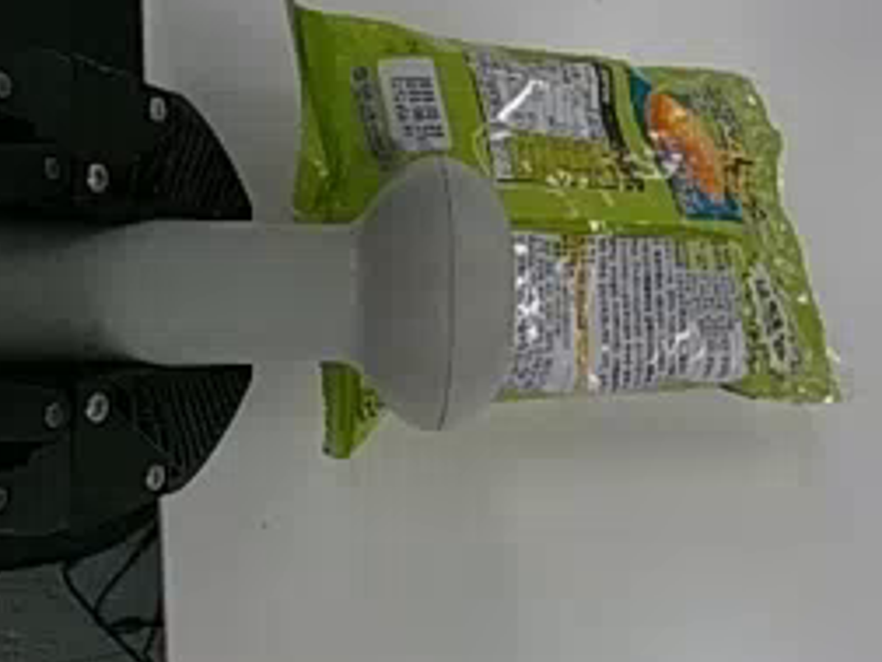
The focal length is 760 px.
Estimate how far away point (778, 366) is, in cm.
32.0
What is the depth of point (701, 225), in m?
0.302
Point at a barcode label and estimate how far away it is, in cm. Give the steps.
Pixel: (411, 82)
Endpoints: (386, 110), (441, 100)
Apparent span = √((441 - 386)² + (110 - 100)²) = 56 px
True span ≈ 2.0 cm
Distance = focal length × true span / apparent span = 760 × 2.0 / 56 = 27.1 cm
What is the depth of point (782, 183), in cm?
41.3
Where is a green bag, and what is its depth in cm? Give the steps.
Pixel: (628, 155)
Endpoints: (529, 394), (584, 59)
Apparent span = √((584 - 529)² + (394 - 59)²) = 339 px
True span ≈ 13.4 cm
Distance = focal length × true span / apparent span = 760 × 13.4 / 339 = 30.0 cm
